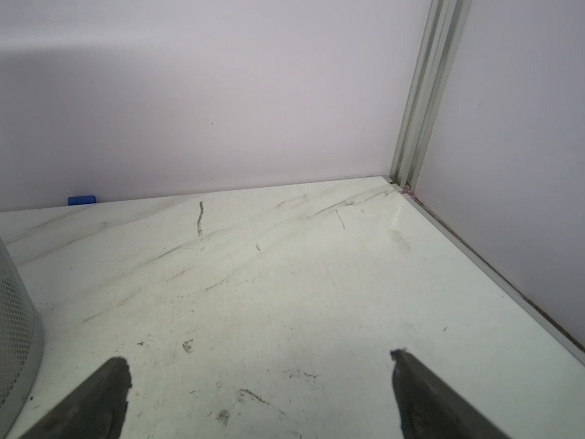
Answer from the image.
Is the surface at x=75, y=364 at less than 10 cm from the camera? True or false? false
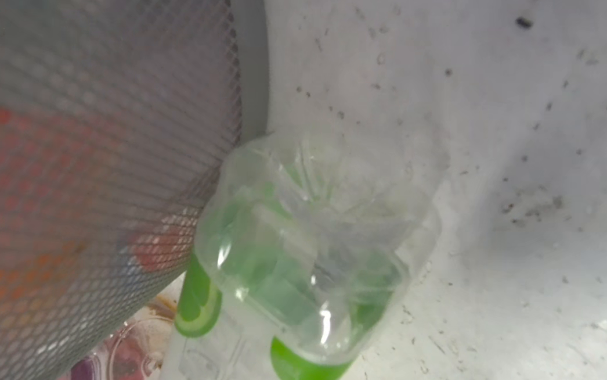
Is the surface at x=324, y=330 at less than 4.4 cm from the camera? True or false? false
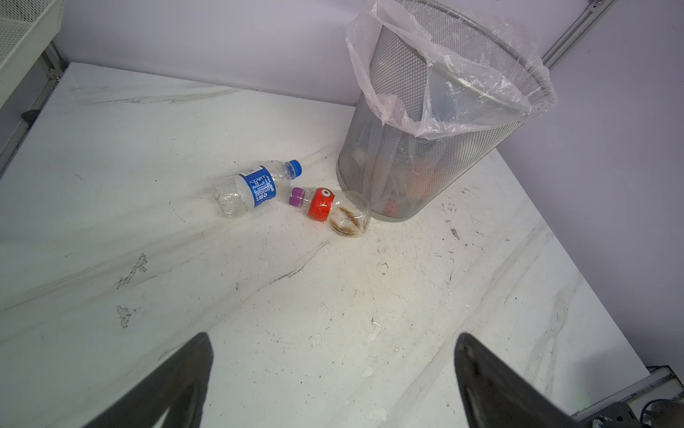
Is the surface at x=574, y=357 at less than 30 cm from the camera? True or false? false
